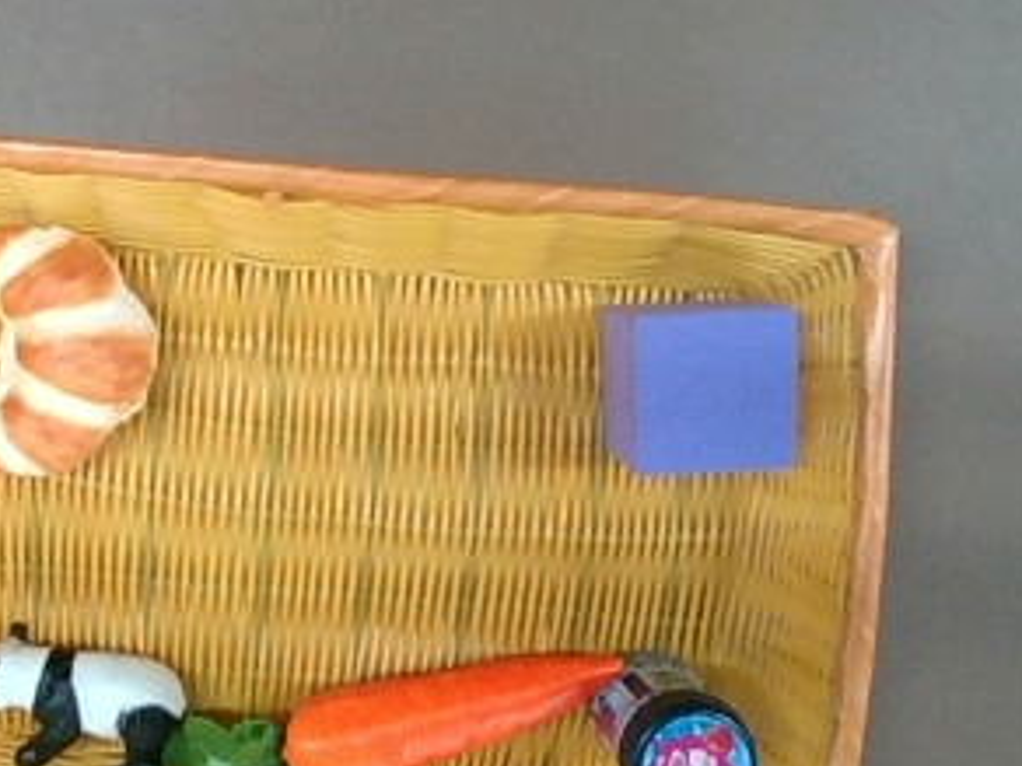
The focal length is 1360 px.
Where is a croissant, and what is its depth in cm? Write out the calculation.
Pixel: (78, 351)
Opposite edges: (39, 473), (66, 233)
Span in pixels = √((66 − 39)² + (473 − 233)²) = 242 px
Real span ≈ 9.4 cm
Depth = focal length × real span / span in pixels = 1360 × 9.4 / 242 = 52.8 cm
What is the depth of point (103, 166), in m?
0.498
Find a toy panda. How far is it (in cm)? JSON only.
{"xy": [85, 694], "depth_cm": 55.0}
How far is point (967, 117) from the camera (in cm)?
55.6
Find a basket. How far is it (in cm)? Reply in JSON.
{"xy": [365, 484], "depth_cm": 56.9}
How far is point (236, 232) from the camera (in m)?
0.535
